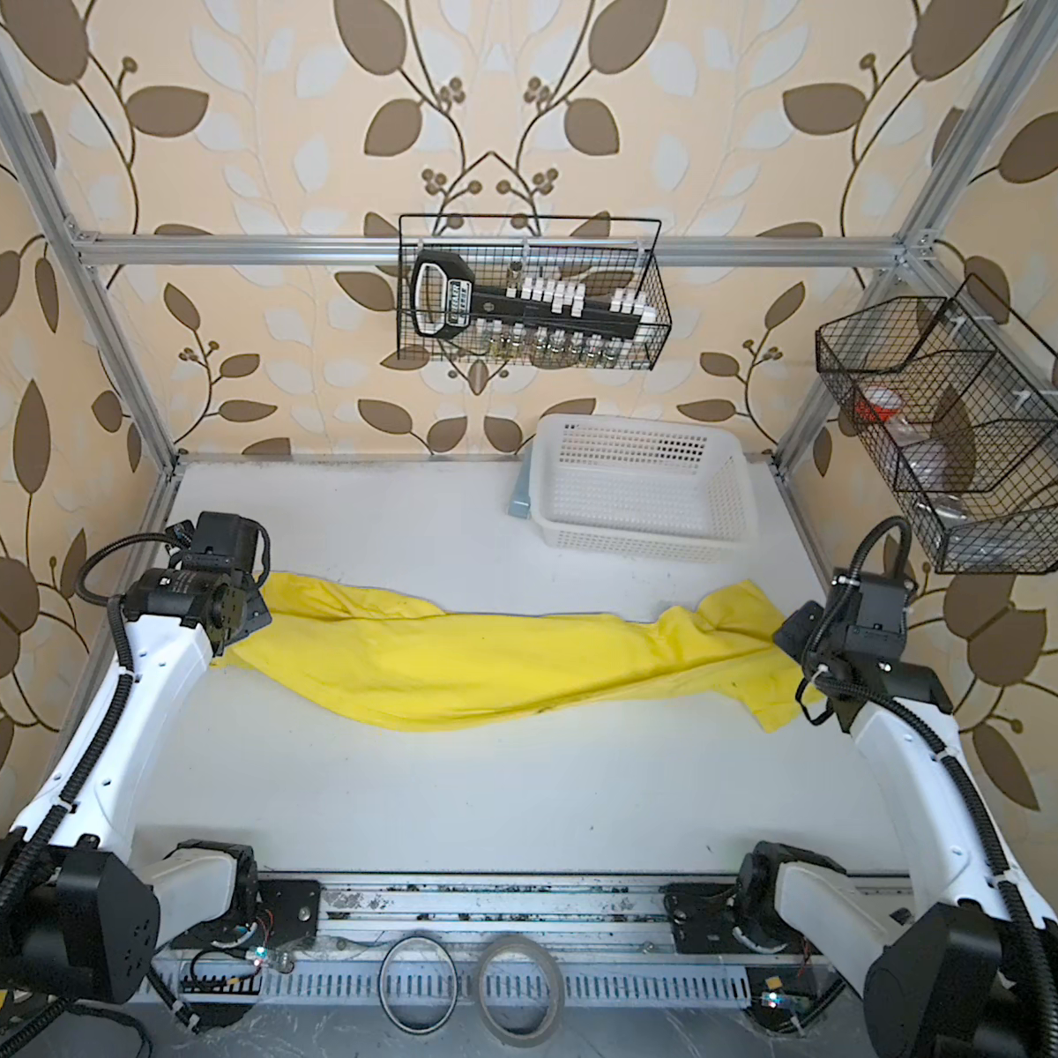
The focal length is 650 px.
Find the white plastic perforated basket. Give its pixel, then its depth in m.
(669, 493), 1.180 m
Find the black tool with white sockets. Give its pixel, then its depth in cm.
(446, 302), 87.2 cm
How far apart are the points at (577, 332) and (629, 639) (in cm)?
44.4
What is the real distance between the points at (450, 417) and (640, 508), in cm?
37.8
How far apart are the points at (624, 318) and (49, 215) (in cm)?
78.5
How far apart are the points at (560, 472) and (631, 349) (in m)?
0.354
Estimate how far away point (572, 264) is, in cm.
93.4
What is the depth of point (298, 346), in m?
1.078
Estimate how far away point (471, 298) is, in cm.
85.8
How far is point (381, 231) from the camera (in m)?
0.925
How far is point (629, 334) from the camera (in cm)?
86.3
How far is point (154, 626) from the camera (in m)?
0.522
